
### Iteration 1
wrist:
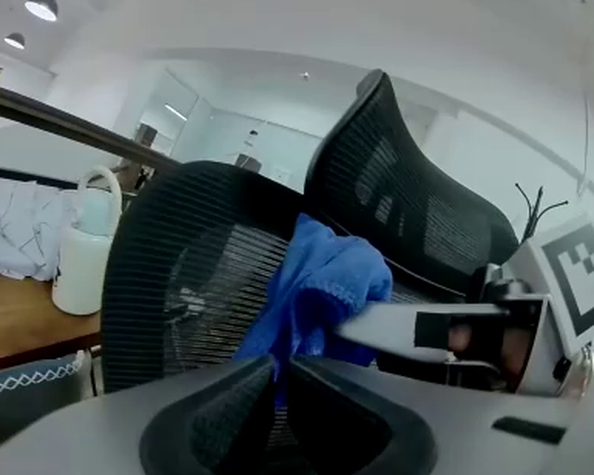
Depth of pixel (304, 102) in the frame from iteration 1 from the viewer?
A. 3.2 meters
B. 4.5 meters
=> A

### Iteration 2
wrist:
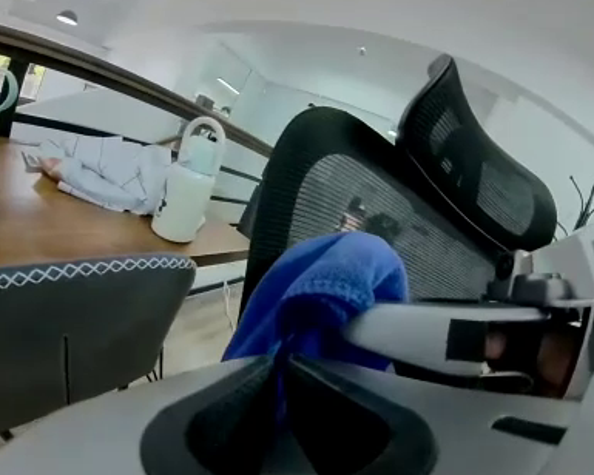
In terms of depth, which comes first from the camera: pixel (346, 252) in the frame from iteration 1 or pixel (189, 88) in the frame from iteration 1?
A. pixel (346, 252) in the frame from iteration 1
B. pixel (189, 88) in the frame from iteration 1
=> A
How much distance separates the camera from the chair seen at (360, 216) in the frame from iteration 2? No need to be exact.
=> 0.2 meters
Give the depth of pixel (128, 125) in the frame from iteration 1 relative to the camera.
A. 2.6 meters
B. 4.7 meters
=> A
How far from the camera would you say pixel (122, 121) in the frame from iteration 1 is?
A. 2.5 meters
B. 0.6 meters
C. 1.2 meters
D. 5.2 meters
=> A
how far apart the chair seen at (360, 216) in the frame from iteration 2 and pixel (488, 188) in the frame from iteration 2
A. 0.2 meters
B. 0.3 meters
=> A
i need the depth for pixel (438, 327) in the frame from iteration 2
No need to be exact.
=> 0.1 meters
